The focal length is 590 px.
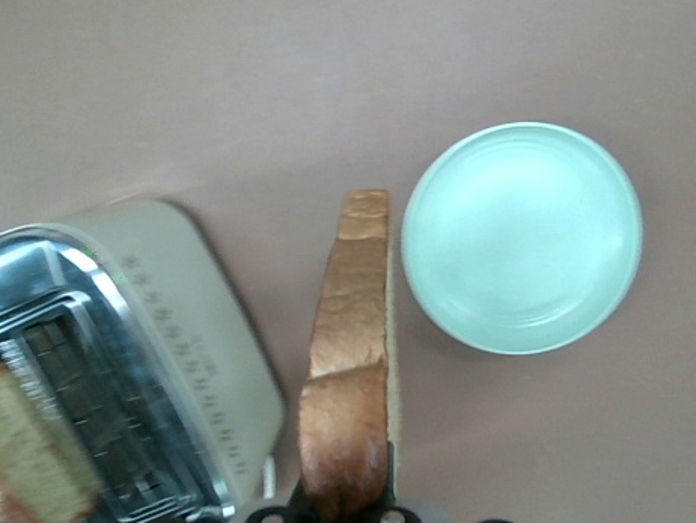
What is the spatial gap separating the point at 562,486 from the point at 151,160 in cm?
48.6

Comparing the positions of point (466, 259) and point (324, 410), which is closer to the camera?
point (324, 410)

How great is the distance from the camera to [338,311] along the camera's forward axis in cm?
15.0

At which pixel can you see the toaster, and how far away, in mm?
[178, 338], 397 mm

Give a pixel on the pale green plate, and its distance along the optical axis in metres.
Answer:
(522, 237), 0.498 metres

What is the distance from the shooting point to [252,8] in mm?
481

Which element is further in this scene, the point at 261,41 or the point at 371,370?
the point at 261,41

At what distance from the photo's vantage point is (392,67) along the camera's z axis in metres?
0.482

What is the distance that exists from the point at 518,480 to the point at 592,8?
16.90 inches

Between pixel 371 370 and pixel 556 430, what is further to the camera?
pixel 556 430

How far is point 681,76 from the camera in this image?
465 mm

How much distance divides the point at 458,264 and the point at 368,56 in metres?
0.192

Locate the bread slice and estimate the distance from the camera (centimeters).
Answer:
(348, 367), 13.2 centimeters

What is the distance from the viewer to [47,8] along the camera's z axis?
0.494 meters

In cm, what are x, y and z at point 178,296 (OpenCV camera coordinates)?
(-12.0, 2.5, 42.5)

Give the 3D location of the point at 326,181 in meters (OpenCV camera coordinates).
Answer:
(-0.018, -0.069, 0.507)

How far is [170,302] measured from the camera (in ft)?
1.342

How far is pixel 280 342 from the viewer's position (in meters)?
0.541

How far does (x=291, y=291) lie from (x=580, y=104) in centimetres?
29.8

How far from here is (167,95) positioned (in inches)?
19.76
